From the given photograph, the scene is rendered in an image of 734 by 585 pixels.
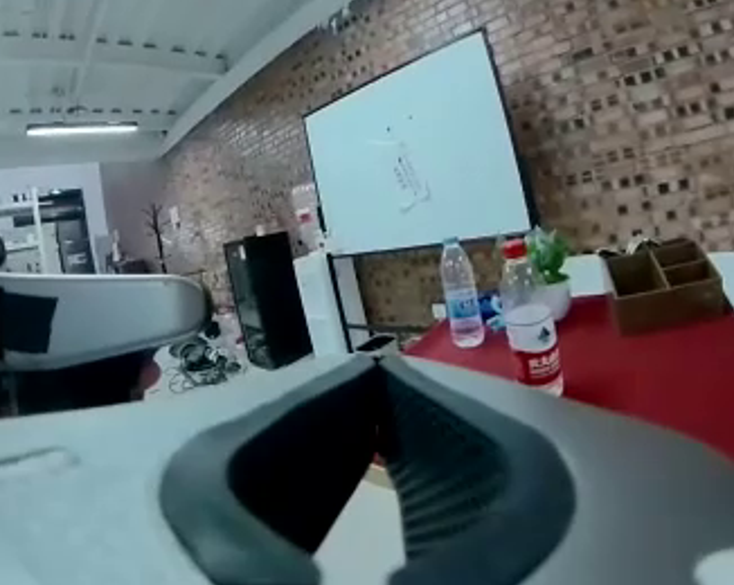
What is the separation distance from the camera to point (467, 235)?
4.915 feet

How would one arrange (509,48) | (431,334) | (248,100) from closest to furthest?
(431,334) < (509,48) < (248,100)

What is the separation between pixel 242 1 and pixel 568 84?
103.96 inches

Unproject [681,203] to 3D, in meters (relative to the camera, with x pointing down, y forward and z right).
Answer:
(-0.288, 1.121, 1.365)

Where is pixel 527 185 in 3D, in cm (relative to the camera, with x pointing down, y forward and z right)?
(-41.1, 126.2, 66.7)

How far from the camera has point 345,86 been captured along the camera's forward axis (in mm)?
2016

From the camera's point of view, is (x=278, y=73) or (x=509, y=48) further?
(x=278, y=73)

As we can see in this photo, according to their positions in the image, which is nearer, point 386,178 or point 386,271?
point 386,178

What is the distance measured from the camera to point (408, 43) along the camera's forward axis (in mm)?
1631

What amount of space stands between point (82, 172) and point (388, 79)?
5184 millimetres

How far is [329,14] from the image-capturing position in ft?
6.213

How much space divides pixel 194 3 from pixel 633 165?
3.266 meters

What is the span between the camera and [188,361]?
2950 millimetres

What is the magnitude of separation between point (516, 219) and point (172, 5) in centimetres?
301.3

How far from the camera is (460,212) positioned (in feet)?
4.858

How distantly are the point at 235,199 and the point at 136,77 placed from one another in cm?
184.1

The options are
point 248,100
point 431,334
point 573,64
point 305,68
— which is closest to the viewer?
point 431,334

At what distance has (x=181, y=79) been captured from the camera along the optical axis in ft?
10.357

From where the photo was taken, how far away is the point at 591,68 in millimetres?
1131

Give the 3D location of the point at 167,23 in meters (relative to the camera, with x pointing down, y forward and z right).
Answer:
(-2.191, 2.086, -1.807)

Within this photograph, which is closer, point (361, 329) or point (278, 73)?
point (361, 329)

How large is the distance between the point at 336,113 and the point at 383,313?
4.511 feet

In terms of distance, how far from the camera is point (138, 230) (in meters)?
4.694
